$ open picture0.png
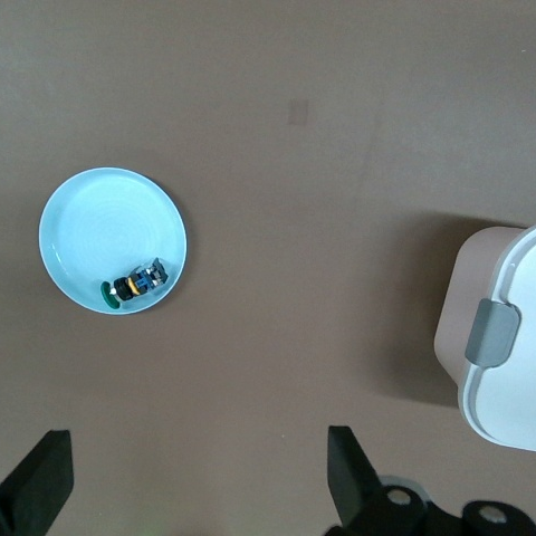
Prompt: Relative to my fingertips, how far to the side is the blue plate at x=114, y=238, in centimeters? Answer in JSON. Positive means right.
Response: {"right_cm": -13.8}

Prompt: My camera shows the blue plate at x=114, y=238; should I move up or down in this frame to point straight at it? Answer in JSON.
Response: {"answer": "up"}

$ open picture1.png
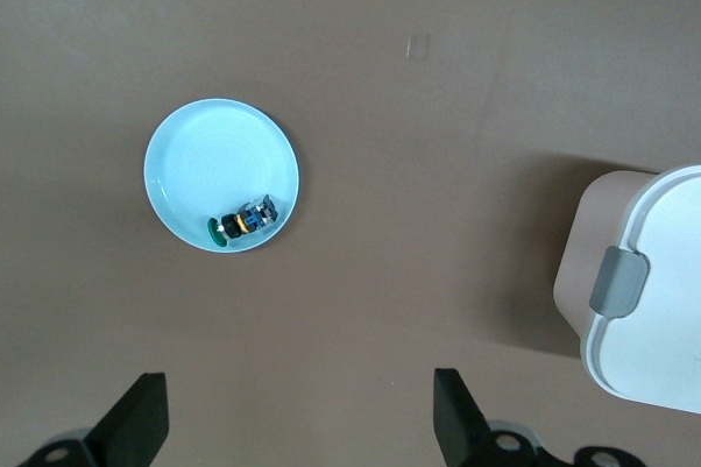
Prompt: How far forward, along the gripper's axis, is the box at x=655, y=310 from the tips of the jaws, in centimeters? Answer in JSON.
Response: {"answer_cm": 24.2}

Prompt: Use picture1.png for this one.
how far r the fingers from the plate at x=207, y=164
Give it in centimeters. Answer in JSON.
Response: {"answer_cm": 42.3}

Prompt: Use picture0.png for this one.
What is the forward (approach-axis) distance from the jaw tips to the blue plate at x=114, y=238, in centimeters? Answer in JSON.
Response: {"answer_cm": 39.3}

